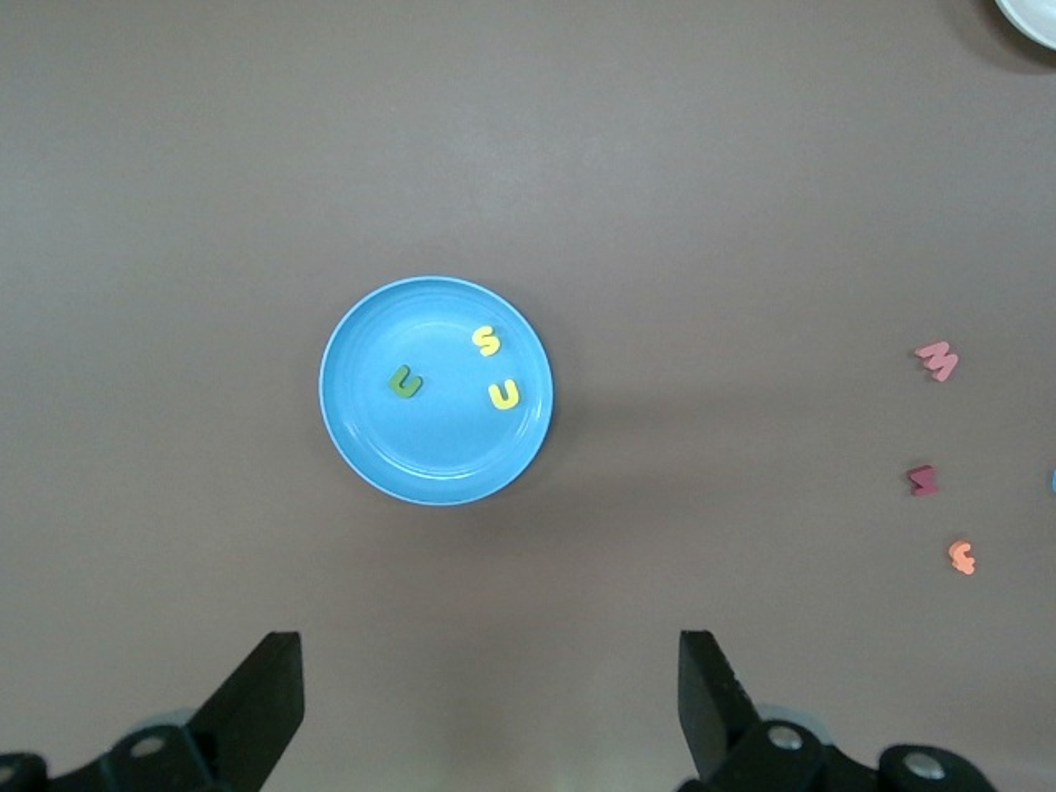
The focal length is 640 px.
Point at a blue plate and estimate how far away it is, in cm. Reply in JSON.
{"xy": [438, 400], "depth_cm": 55.9}
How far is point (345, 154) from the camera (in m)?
0.524
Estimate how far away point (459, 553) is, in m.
0.596
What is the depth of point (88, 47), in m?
0.511
